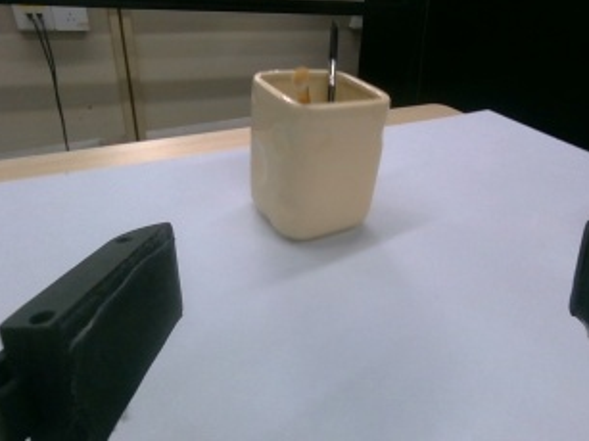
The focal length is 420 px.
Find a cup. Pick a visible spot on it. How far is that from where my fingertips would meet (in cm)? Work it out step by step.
Where the fingertips would meet: pixel (370, 235), depth ≈ 11.2 cm
Cup: pixel (315, 146), depth ≈ 27.1 cm
Forward = object depth − fingertip depth = 27.1 − 11.2 = 15.9 cm
Right of the fingertips ≈ -2.1 cm
Down from the fingertips ≈ -4.8 cm
Total distance = √(forward² + right² + down²) = √(15.9² + (-2.1)² + (-4.8)²) = 16.7 cm
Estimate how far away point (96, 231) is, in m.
0.304
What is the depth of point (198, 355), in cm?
22.4
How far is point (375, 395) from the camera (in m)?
0.215
